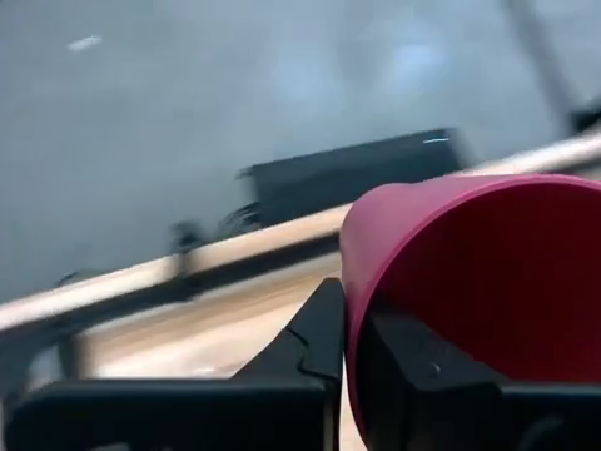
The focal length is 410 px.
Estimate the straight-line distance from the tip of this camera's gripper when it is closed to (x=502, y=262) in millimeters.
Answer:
57

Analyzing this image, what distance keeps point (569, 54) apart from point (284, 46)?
115.6cm

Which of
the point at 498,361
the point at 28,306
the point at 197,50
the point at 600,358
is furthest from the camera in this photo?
the point at 197,50

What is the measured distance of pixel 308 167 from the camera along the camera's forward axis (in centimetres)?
81.9

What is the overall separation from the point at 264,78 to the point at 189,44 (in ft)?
1.018

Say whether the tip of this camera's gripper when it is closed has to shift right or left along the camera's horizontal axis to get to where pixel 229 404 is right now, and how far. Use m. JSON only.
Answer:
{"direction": "left", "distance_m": 0.020}

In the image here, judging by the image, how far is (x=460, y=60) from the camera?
5.130 feet

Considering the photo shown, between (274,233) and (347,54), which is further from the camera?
(347,54)

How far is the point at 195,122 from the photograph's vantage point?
1444 mm

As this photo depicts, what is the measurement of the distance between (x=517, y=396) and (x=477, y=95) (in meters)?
1.713

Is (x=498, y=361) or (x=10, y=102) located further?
(x=10, y=102)

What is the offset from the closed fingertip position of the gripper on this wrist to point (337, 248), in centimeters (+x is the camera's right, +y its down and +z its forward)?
(2.5, 0.4, 31.7)

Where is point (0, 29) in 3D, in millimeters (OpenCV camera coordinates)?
(-1086, -711, 1505)

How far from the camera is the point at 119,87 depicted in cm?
146.3

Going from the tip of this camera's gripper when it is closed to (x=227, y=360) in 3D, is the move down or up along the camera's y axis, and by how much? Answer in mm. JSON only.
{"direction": "down", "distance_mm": 113}

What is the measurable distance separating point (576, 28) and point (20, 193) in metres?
2.212

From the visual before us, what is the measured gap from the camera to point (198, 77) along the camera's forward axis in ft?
4.883

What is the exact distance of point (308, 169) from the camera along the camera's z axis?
2.666ft

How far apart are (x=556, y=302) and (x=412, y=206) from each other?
0.065 m

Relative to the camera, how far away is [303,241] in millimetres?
420

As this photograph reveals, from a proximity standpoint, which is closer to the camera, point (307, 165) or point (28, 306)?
point (28, 306)

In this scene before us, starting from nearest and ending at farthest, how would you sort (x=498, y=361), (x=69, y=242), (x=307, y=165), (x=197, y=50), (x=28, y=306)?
1. (x=498, y=361)
2. (x=28, y=306)
3. (x=307, y=165)
4. (x=69, y=242)
5. (x=197, y=50)

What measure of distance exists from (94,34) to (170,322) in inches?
58.88

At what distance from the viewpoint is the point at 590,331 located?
0.369 feet

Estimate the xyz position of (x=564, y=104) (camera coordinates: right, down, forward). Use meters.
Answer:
(1.034, -0.474, 1.541)

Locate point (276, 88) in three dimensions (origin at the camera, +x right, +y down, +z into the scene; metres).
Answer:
(-0.088, -0.501, 1.491)

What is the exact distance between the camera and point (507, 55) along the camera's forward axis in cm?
158.5
